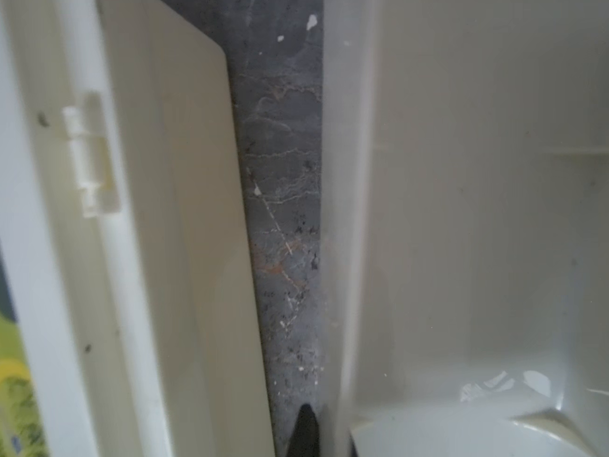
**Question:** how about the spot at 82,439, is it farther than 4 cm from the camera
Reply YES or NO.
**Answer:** YES.

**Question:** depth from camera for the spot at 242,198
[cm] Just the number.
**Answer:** 17.3

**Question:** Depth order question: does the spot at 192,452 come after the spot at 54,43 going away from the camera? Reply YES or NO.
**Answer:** YES.

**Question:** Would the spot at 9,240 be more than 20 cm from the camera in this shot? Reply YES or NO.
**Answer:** NO.

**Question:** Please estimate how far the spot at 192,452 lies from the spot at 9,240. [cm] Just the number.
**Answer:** 8.6

